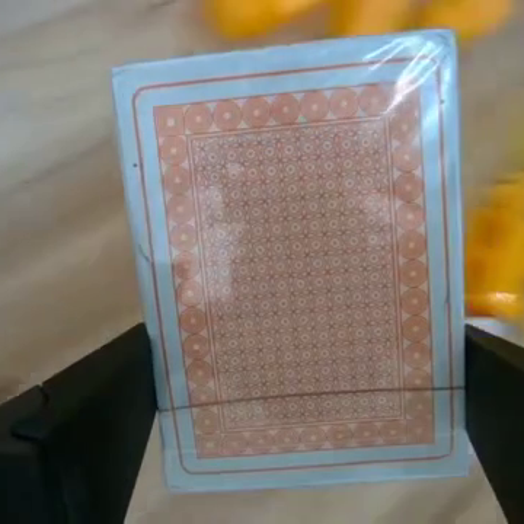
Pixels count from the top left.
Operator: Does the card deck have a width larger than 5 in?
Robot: no
